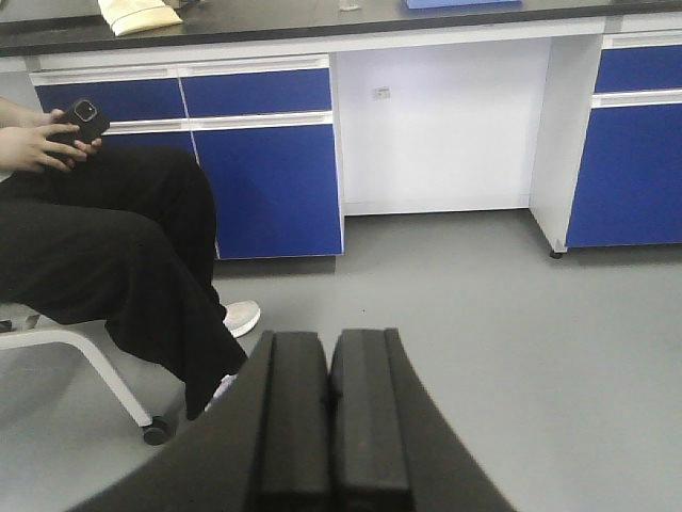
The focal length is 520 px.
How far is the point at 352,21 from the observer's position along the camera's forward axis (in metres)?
1.267

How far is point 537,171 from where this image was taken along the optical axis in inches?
68.83

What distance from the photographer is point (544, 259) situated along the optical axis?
1638 millimetres

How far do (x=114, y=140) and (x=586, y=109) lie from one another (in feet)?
4.088

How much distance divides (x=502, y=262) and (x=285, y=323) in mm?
705

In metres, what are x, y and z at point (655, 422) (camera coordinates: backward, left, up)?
(-1.101, -0.682, -0.398)

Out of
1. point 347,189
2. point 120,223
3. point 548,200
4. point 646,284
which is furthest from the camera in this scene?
point 347,189

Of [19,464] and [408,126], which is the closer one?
[19,464]

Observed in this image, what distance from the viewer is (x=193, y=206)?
1.158m

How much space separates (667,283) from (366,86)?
1.051m

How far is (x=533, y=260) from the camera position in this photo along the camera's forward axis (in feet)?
5.389

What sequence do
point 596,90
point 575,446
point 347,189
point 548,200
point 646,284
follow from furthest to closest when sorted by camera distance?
point 347,189 → point 548,200 → point 646,284 → point 596,90 → point 575,446

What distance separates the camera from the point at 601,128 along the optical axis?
1361 mm

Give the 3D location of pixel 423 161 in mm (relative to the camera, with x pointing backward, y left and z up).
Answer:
(-1800, -326, 241)

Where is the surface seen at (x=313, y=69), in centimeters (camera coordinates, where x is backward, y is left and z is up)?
(-132.3, 3.6, 40.7)

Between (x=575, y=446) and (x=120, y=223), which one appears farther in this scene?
(x=575, y=446)

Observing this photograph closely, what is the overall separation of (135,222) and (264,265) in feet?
2.793

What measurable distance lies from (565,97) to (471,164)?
38.9 centimetres

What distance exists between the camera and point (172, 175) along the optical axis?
3.679 ft

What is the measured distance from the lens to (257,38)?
4.194 ft

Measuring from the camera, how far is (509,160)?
1785 millimetres

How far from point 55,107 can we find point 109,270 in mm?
761

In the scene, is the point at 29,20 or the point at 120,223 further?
the point at 29,20
